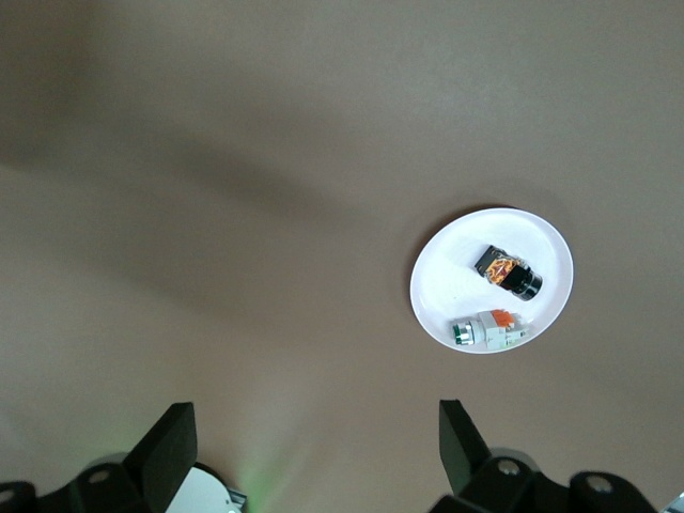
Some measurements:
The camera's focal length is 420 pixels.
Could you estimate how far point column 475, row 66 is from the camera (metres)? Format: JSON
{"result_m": 0.403}

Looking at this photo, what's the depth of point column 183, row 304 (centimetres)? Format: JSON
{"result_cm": 51.3}

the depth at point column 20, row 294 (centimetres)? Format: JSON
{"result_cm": 51.3}

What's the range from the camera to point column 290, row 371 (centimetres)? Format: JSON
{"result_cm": 54.8}

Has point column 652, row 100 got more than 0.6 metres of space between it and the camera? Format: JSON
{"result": false}

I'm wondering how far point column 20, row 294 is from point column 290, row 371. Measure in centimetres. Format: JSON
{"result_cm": 35.1}

